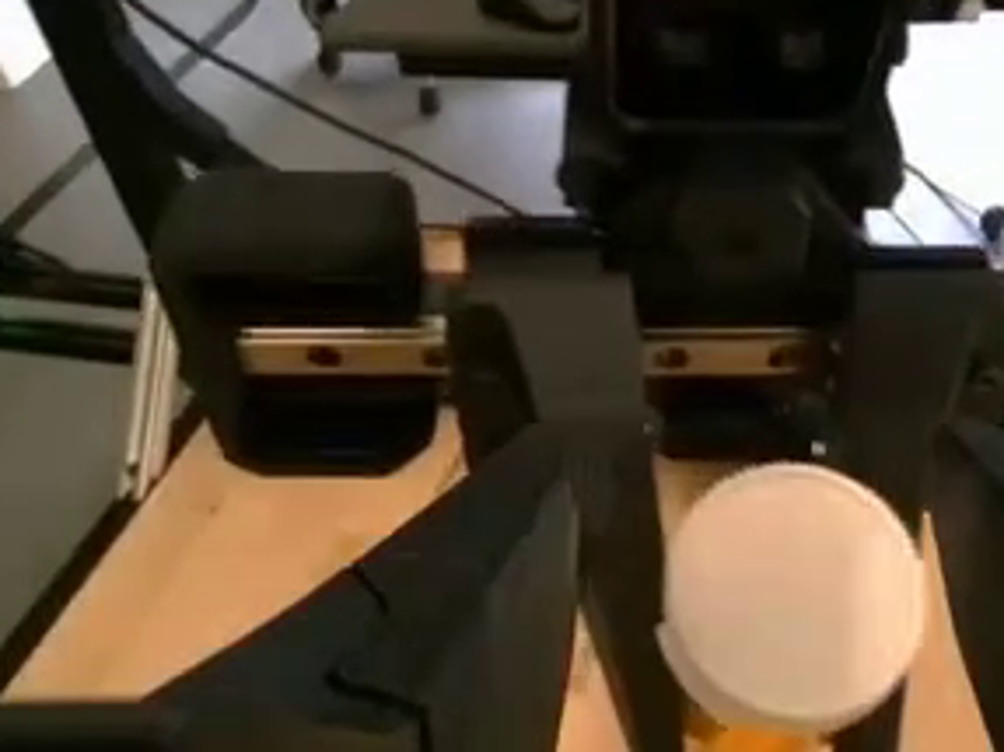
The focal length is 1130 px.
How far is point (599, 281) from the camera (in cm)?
18.2
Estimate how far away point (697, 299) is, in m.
0.190
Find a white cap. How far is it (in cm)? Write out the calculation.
Pixel: (795, 568)
Edge pixels: (778, 728), (811, 467)
Size in the image = √((811 - 778)² + (728 - 467)²) = 263 px
Actual size ≈ 2.5 cm
Depth = focal length × actual size / size in the image = 1130 × 2.5 / 263 = 10.7 cm
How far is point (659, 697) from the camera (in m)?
0.165
